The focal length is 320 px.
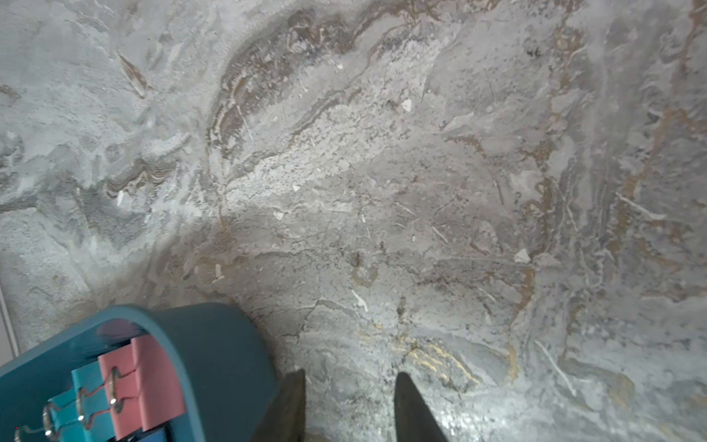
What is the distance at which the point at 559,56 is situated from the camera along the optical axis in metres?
0.137

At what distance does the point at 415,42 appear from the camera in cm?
16.1

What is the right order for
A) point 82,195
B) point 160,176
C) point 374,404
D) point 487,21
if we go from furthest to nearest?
point 82,195 → point 160,176 → point 374,404 → point 487,21

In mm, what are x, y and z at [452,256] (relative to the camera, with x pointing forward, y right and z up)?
(154, 47, -15)

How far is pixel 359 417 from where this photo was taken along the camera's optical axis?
0.564ft

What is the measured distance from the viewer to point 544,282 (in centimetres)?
13.9

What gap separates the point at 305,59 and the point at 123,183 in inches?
7.14

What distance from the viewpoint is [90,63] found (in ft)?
0.917

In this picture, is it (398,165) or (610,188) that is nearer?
(610,188)

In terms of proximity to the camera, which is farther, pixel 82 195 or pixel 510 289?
pixel 82 195

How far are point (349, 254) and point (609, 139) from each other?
0.125 meters

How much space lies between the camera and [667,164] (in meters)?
0.122

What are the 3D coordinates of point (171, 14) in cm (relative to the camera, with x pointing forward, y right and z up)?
(23.8, -13.9, 14.8)

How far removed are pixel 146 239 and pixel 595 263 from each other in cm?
27.8

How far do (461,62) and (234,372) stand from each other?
0.181 metres

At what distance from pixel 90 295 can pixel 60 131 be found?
0.151m

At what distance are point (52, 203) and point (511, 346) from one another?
15.37 inches

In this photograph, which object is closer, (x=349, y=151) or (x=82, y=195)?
(x=349, y=151)

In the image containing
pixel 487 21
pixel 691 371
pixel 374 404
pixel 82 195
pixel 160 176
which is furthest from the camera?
pixel 82 195

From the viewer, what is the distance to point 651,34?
0.124 m

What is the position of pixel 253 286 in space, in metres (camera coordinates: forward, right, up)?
(0.201, -0.062, -0.038)

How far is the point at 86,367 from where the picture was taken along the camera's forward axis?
0.740ft

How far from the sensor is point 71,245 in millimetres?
283
